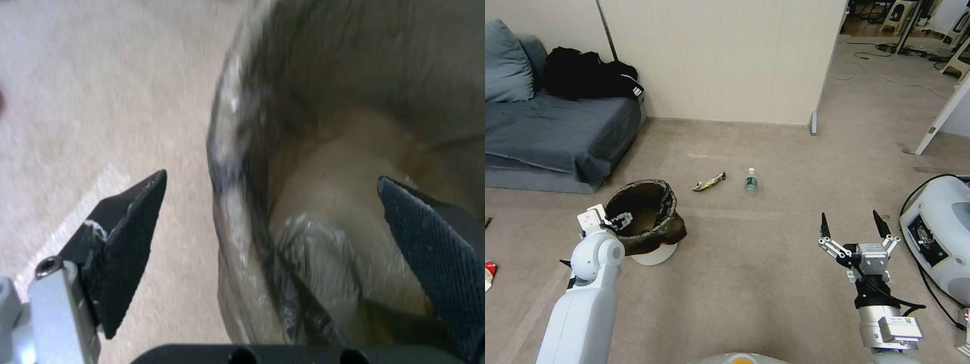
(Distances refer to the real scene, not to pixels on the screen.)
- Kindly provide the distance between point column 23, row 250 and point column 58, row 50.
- approx 31.8 cm
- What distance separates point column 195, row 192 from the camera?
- 38.2 cm from the camera.
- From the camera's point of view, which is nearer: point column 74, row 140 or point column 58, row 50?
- That would be point column 74, row 140.
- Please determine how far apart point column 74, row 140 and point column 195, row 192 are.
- Best guess: 23.6 cm.
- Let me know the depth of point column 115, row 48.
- Close to 50.2 cm.
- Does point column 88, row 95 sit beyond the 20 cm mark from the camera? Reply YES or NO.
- YES
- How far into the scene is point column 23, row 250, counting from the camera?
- Its depth is about 36.1 cm.
